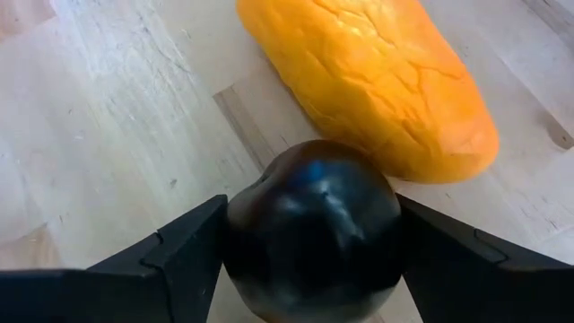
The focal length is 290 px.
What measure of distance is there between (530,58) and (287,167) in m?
0.14

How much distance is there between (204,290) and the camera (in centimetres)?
8.2

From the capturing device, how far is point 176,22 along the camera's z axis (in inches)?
5.72

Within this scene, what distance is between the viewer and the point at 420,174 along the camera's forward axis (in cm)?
9.8

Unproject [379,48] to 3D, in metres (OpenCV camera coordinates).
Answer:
(0.028, -0.034, 0.088)

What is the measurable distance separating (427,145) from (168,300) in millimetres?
82

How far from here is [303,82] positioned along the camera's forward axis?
0.339 feet

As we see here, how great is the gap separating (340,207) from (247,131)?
6.9 centimetres

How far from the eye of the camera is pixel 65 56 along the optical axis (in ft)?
0.46

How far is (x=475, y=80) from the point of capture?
0.14 metres

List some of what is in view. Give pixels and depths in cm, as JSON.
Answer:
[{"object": "dark purple-black ball", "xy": [313, 235], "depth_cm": 7.6}]

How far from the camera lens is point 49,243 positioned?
0.12 metres

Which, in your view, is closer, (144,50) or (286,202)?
(286,202)

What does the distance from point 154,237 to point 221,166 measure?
5.9cm

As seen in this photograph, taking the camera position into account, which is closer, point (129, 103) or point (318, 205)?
point (318, 205)

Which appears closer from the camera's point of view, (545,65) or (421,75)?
(421,75)

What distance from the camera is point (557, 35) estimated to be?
0.15m

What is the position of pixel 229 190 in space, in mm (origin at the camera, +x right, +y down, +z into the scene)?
(-25, 13, 126)
